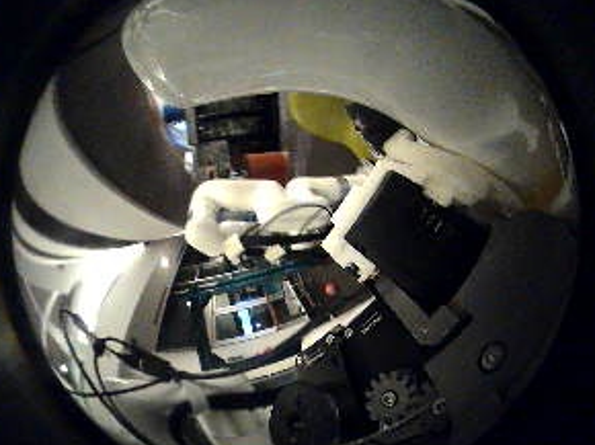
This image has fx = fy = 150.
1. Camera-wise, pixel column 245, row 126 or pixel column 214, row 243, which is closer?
Pixel column 214, row 243.
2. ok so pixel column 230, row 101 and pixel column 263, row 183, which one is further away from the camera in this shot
Pixel column 230, row 101.
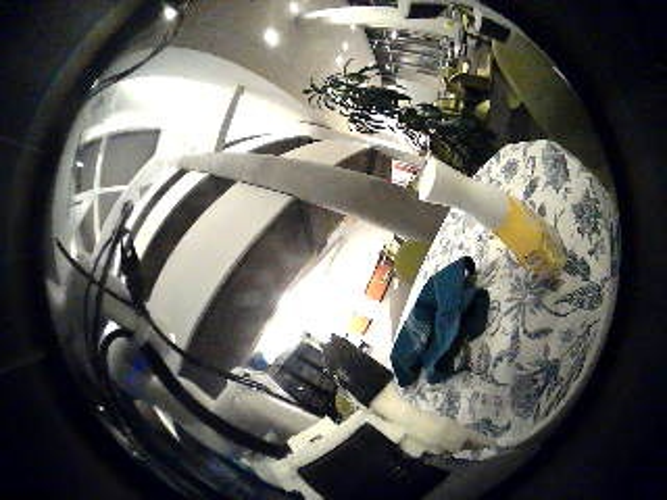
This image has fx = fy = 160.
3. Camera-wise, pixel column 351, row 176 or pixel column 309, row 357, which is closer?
Pixel column 351, row 176.
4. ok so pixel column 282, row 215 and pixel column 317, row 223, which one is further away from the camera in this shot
Pixel column 317, row 223.
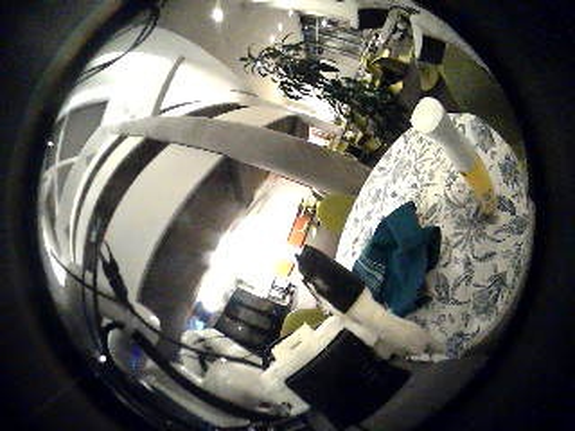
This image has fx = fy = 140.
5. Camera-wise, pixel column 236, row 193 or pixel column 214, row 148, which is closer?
Pixel column 214, row 148.
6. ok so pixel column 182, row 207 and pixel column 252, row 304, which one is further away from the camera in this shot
Pixel column 252, row 304.
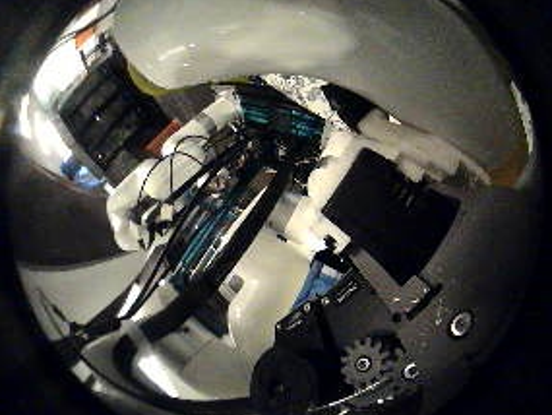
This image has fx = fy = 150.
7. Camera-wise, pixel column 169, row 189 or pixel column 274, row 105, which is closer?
Pixel column 169, row 189.
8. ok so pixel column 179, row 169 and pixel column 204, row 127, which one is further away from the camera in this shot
Pixel column 204, row 127.
